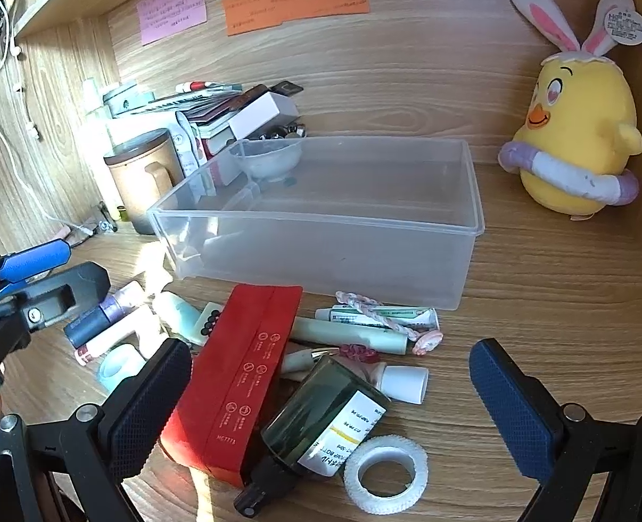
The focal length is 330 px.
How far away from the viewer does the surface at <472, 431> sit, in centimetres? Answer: 15.1 cm
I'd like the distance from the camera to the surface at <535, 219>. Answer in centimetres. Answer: 29.0 cm
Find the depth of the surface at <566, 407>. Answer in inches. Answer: 2.4 in
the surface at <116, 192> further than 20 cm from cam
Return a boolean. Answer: True
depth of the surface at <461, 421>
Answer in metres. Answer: 0.158 m
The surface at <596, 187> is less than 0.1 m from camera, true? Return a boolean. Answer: False
